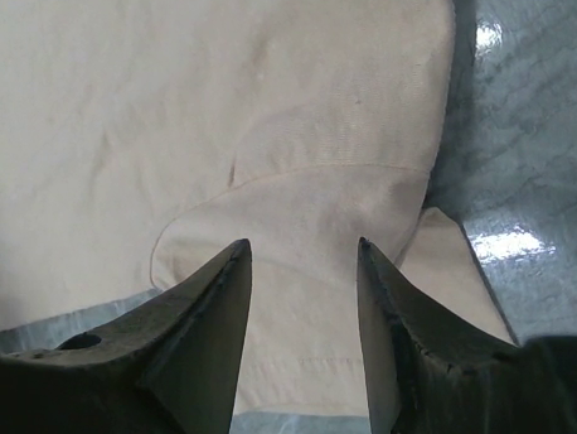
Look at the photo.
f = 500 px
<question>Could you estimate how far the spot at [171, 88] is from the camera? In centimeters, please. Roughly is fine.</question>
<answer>26 cm.</answer>
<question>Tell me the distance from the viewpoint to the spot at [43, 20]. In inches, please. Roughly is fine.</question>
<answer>13 in.</answer>
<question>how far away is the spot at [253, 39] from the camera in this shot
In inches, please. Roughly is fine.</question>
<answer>8 in.</answer>
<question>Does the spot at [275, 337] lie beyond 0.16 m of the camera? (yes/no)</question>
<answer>Yes.</answer>
